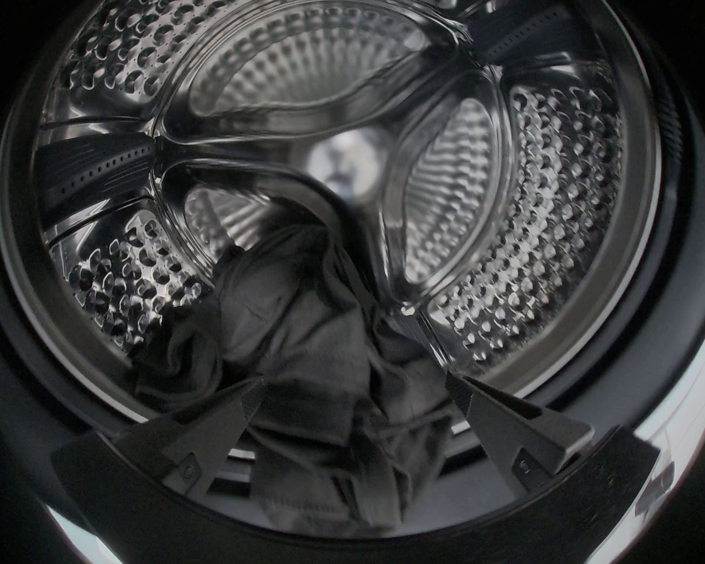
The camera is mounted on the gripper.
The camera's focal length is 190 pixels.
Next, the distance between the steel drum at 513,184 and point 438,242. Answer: Approximately 0.155 metres
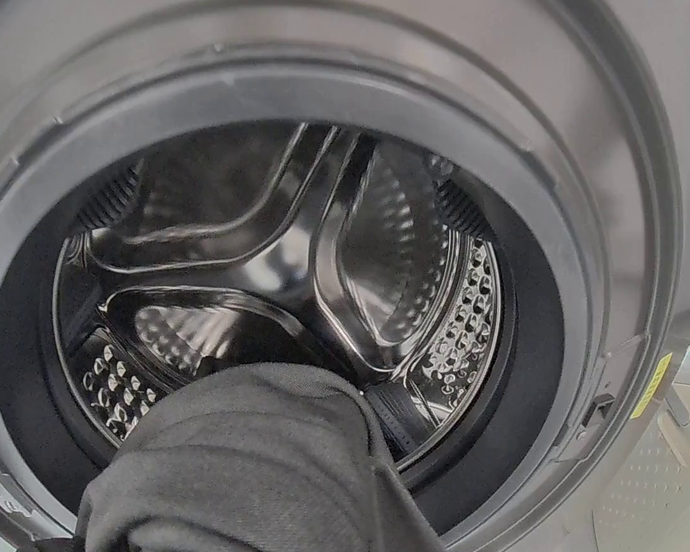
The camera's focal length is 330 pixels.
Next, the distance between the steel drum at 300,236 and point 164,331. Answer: Approximately 0.222 metres
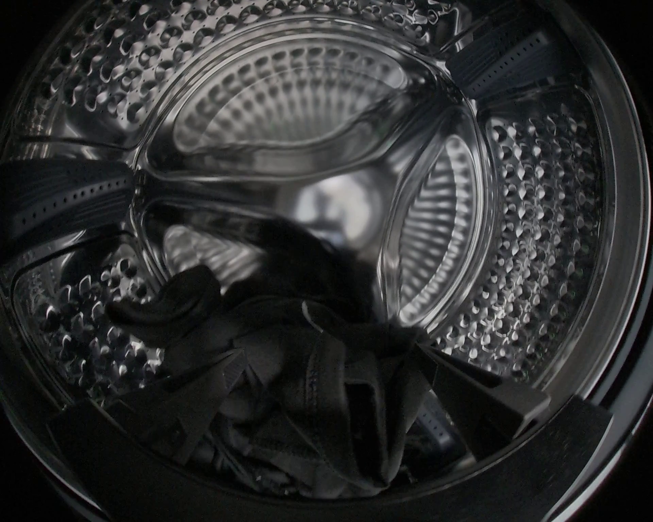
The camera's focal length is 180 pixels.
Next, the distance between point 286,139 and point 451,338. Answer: Approximately 0.343 metres
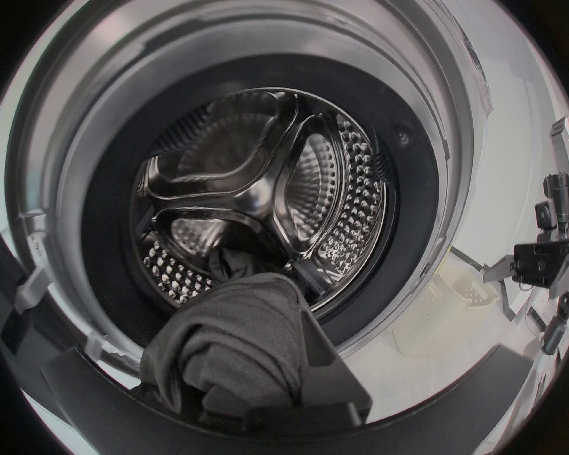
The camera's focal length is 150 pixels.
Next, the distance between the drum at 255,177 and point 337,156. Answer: Approximately 0.224 metres
